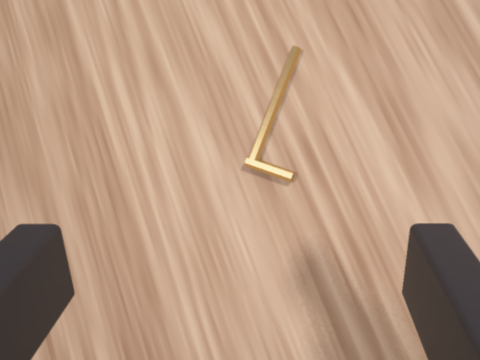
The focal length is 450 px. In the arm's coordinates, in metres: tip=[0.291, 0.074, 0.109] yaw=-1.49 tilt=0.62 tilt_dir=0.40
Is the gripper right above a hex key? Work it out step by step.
Hex key: at (269, 121)
Where the gripper would land if lowered vertically: (311, 260)
Gap right in the image ~ -0.022 m
Gap up in the image ~ 0.076 m
Image right, in the arm's axes = (cos(yaw), sin(yaw)) = (cos(-1.49), sin(-1.49)) = (0.081, -0.997)
Image up, in the arm's axes = (-sin(yaw), cos(yaw)) = (0.997, 0.081)
Move = gap right * image right + gap up * image up = -0.022 * (0.081, -0.997) + 0.076 * (0.997, 0.081) = (0.074, 0.028) m
Target = tip + move = (0.291, 0.074) + (0.074, 0.028) = (0.365, 0.102) m
Length of the move = sqrt(0.074**2 + 0.028**2) = 0.079 m
Lined up (within 0.02 m)? 0.079 >= 0.02, so no
